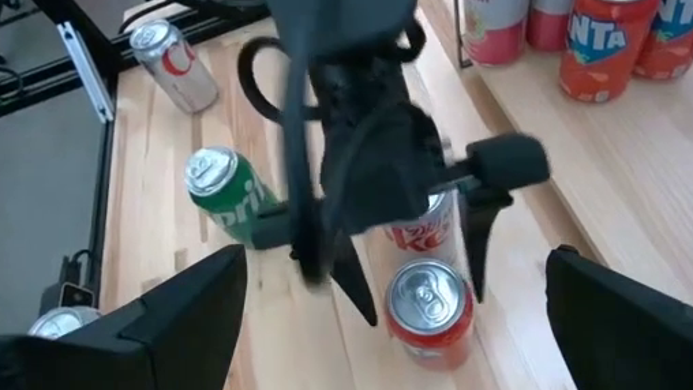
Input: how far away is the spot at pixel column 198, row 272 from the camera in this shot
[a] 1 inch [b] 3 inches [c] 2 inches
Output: b
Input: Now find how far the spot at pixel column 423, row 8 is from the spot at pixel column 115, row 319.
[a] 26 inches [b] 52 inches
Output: a
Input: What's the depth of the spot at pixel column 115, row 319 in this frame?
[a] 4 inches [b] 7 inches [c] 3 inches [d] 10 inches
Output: c
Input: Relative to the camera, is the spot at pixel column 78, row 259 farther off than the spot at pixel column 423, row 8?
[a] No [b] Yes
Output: a
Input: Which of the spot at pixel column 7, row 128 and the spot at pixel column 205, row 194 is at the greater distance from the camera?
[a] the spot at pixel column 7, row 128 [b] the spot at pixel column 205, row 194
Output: a
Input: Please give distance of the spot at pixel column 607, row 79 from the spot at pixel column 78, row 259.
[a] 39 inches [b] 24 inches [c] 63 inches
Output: b
